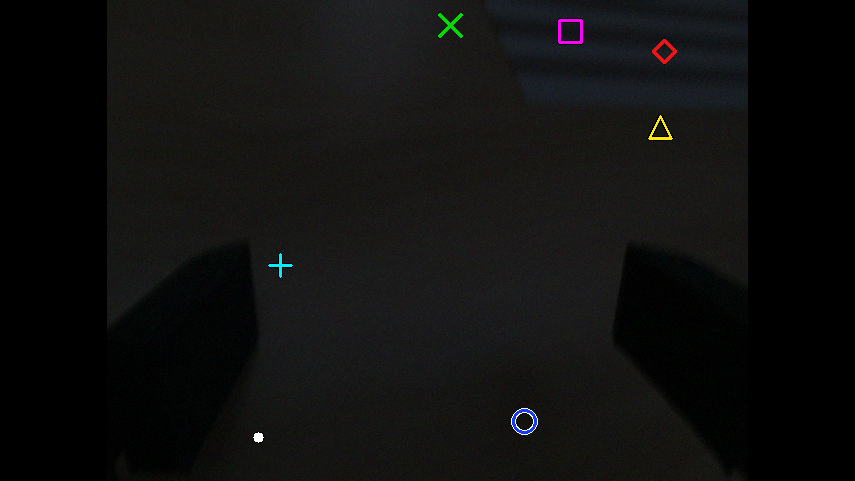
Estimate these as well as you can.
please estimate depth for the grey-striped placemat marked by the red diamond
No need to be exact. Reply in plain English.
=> Depth: 205 millimeters.
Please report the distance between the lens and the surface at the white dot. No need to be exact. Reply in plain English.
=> Maybe 89 millimeters.
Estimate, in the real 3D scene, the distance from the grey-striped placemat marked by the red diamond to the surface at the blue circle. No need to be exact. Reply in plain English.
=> Around 184 millimeters.
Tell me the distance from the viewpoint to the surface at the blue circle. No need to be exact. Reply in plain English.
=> The camera is 107 millimeters from the surface at the blue circle.
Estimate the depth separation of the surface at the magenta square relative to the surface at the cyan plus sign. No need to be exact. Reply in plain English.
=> About 85 millimeters further away.
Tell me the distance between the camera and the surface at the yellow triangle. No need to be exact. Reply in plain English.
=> That's 177 millimeters.
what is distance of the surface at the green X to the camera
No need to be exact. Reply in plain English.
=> I'd say 172 millimeters.
